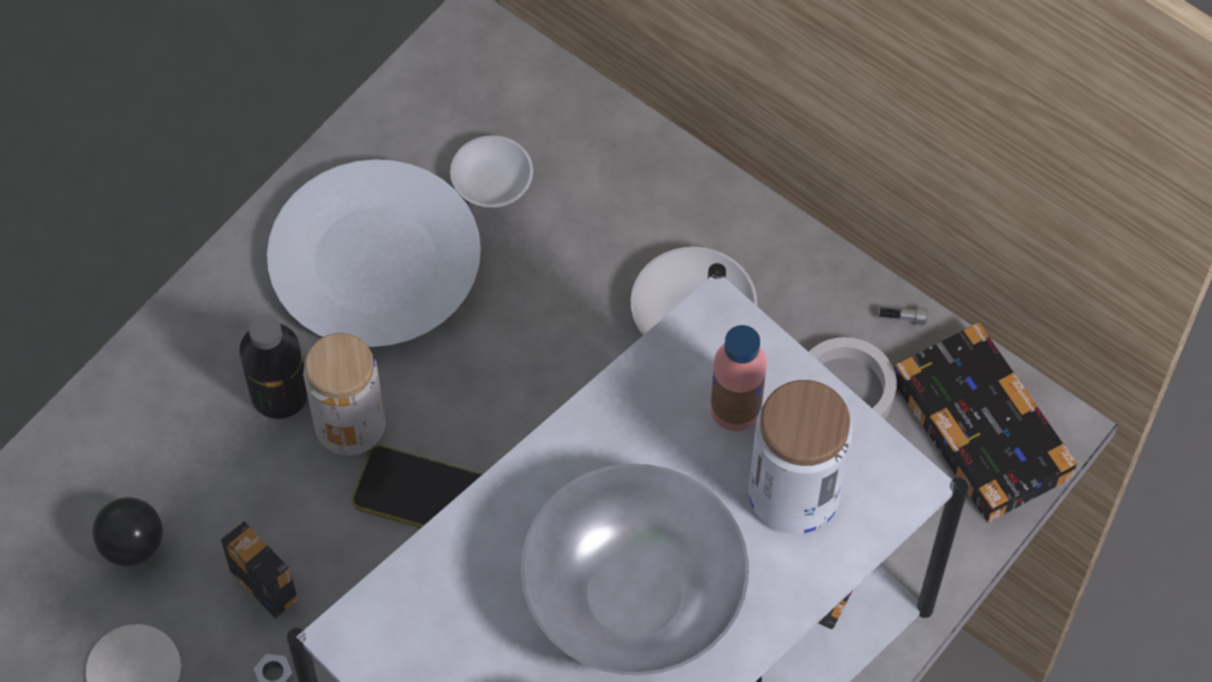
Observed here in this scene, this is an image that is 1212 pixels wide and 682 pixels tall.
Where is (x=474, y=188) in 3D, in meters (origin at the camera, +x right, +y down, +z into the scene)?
(-0.135, -0.156, 2.904)

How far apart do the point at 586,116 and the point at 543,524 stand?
69.7 centimetres

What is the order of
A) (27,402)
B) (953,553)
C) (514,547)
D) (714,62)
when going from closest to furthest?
(514,547) → (953,553) → (714,62) → (27,402)

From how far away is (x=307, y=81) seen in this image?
3987 mm

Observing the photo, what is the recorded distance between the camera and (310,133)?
12.955 ft

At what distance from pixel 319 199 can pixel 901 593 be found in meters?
0.719

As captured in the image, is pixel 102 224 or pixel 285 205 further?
pixel 102 224

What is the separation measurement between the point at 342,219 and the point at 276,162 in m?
1.064

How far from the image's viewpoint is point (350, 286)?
2.852 meters

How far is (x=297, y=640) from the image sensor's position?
7.790 feet

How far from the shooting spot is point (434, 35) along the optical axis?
2994 mm

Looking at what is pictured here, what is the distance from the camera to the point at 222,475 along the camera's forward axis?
276.1cm

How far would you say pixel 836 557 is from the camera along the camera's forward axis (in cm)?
241.0

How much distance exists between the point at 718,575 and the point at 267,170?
170.0 cm

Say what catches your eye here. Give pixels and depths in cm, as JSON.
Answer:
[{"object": "bottle", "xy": [739, 379], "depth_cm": 237.8}, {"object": "bolt", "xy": [905, 314], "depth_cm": 282.7}]

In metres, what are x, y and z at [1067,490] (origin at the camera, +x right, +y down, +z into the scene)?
(0.453, 0.146, 2.767)

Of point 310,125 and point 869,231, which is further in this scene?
point 310,125

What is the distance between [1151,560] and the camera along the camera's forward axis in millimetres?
3658
